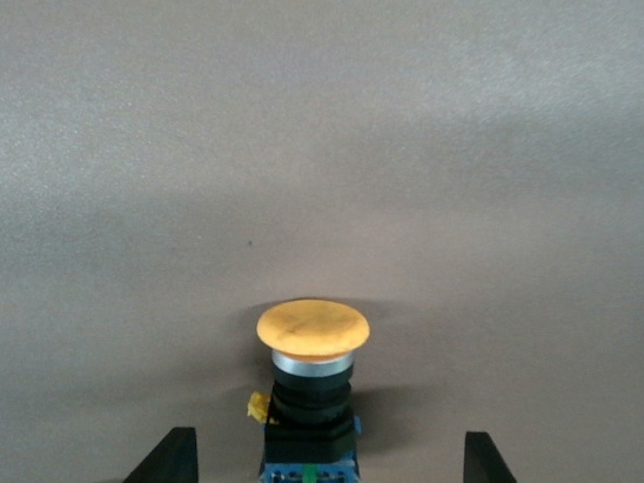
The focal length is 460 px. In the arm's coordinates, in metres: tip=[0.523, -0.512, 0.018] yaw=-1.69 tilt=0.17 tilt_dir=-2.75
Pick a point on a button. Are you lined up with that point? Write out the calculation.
Button: at (312, 403)
Where the gripper would land: (331, 456)
Offset right in the picture ≈ -0.006 m
Offset up in the picture ≈ 0.023 m
Picture right, in the arm's axes = (cos(yaw), sin(yaw)) = (cos(-1.69), sin(-1.69)) = (-0.119, -0.993)
Picture up, in the arm's axes = (-sin(yaw), cos(yaw)) = (0.993, -0.119)
Move = offset right · picture right + offset up · picture up = -0.006 · (-0.119, -0.993) + 0.023 · (0.993, -0.119) = (0.024, 0.003) m
New position = tip + move = (0.523, -0.512) + (0.024, 0.003) = (0.547, -0.509) m
Distance to move = √(0.024² + 0.003²) = 0.024 m
Lined up (within 0.02 m)? 0.024 ≥ 0.02, so no
